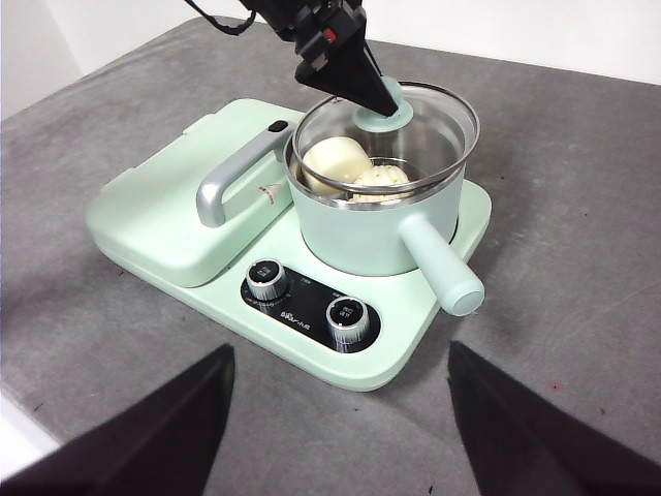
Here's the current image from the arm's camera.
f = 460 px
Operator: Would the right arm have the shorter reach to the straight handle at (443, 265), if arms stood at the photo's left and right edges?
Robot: Yes.
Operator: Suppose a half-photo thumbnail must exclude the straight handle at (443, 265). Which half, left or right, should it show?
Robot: Left.
